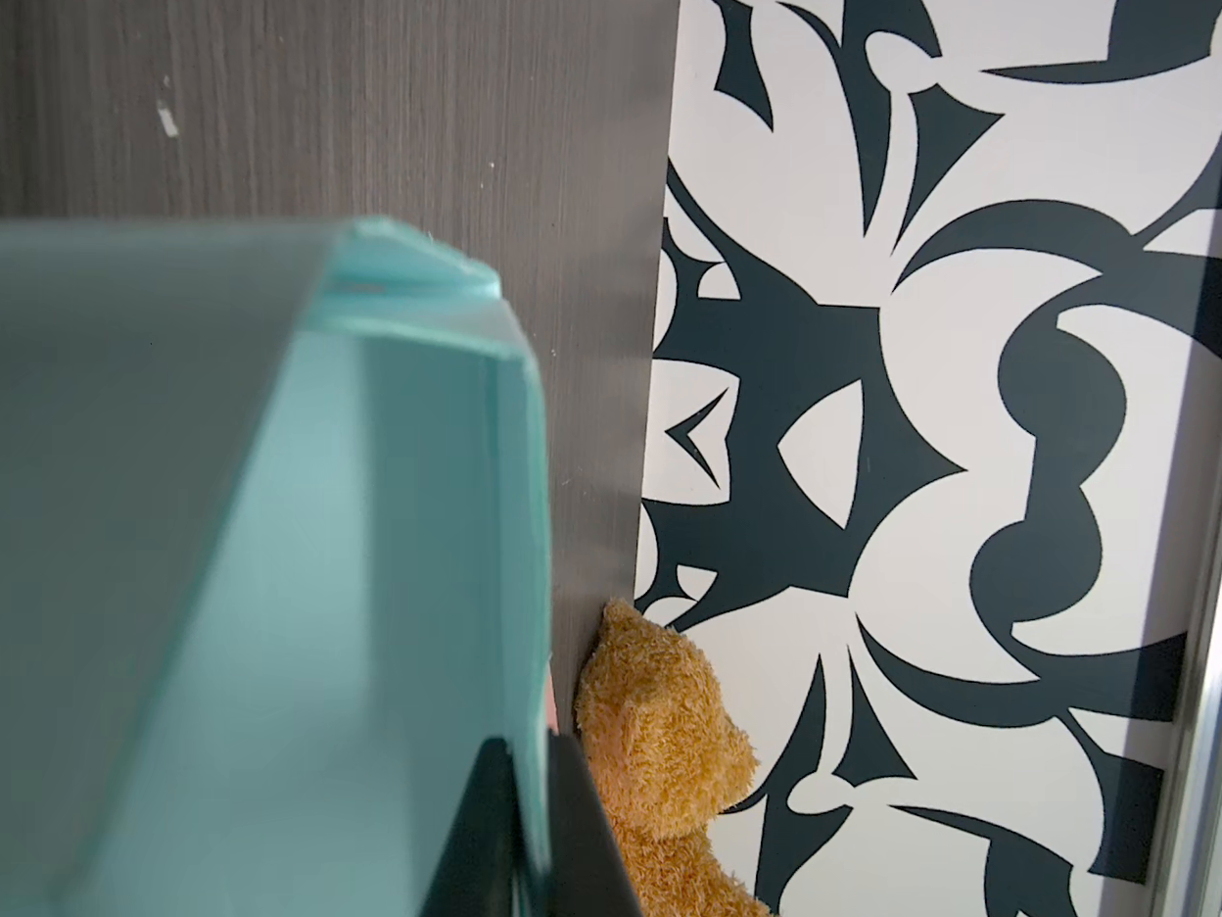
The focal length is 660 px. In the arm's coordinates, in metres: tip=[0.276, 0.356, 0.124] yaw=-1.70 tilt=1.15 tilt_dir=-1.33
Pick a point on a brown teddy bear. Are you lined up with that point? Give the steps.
Brown teddy bear: at (663, 743)
Where the gripper would land if lowered straight down: (54, 614)
Offset right in the picture: about 0.290 m
Offset up in the picture: about -0.185 m
Picture right, in the arm's axes = (cos(yaw), sin(yaw)) = (cos(-1.70), sin(-1.70)) = (-0.129, -0.992)
Picture up, in the arm's axes = (-sin(yaw), cos(yaw)) = (0.992, -0.129)
Move = offset right * picture right + offset up * picture up = 0.290 * (-0.129, -0.992) + (-0.185) * (0.992, -0.129) = (-0.221, -0.264) m
Target = tip + move = (0.276, 0.356) + (-0.221, -0.264) = (0.055, 0.092) m
Length of the move = sqrt((-0.221)^2 + (-0.264)^2) = 0.344 m
Lined up (within 0.02 m)? 0.344 >= 0.02, so no
